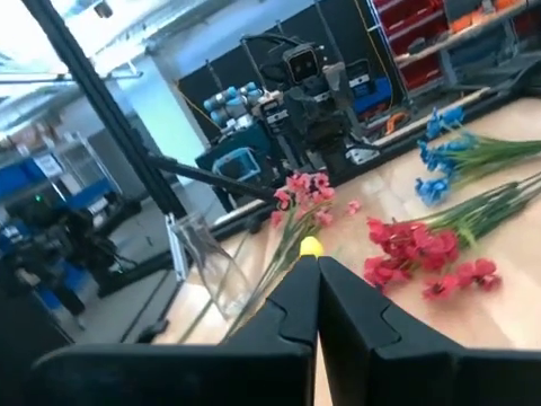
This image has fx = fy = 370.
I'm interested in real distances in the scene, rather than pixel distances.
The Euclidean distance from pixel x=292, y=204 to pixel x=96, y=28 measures 185.0 inches.
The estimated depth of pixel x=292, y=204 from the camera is 26.6 inches.
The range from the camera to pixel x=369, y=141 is 33.4 inches.
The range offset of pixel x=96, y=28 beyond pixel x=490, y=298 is 159.6 inches.
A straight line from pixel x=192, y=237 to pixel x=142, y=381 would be 18.6 inches long.
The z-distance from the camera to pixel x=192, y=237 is 19.6 inches.
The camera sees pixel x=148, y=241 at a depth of 175.7 inches.
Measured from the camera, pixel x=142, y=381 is 1.4 inches away.
